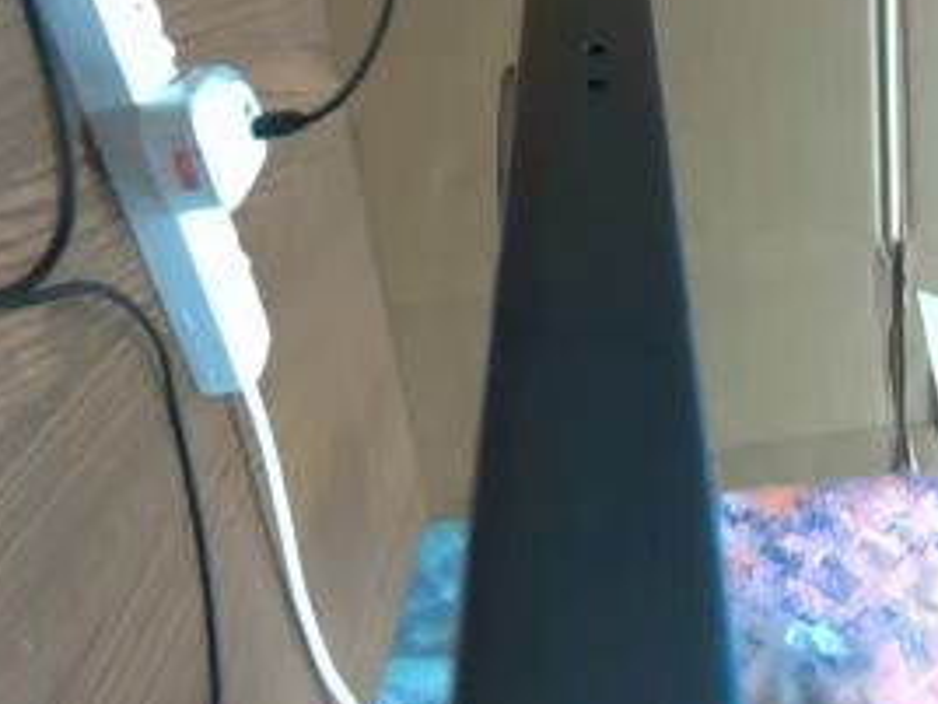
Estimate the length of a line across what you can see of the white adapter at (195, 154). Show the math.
Physical size ≈ 6.1 cm
Opposite edges: (116, 188), (248, 132)
Size in the image = √((248 − 116)² + (188 − 132)²) = 143 px
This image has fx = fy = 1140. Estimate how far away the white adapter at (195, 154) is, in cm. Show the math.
Distance from the camera = focal length × physical size ÷ size in the image = 1140 × 6.1 ÷ 143 = 48.6 cm
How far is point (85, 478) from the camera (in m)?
0.436
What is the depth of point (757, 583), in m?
1.131
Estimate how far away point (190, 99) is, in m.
0.462
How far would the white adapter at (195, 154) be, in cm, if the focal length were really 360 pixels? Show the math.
Distance from the camera = focal length × physical size ÷ size in the image = 360 × 6.1 ÷ 143 = 15.4 cm
